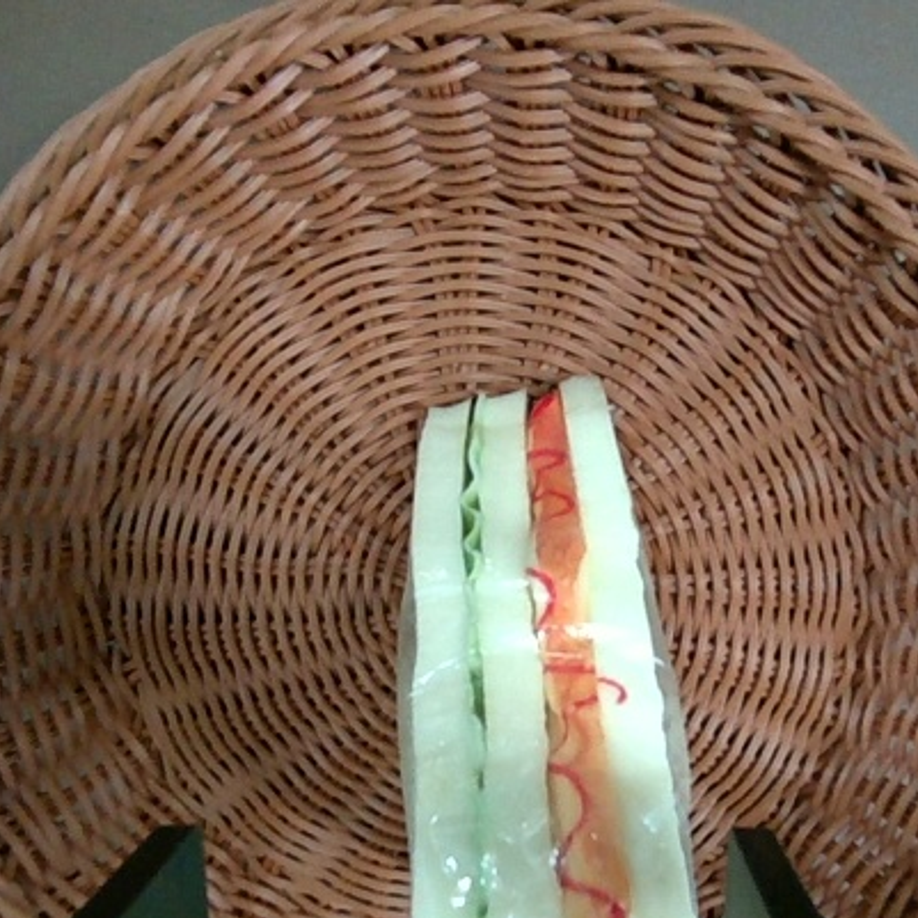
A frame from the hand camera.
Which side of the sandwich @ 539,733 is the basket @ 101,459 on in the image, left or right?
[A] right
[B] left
B
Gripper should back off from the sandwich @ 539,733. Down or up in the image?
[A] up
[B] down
B
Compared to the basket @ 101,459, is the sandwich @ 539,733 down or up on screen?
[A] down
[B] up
A
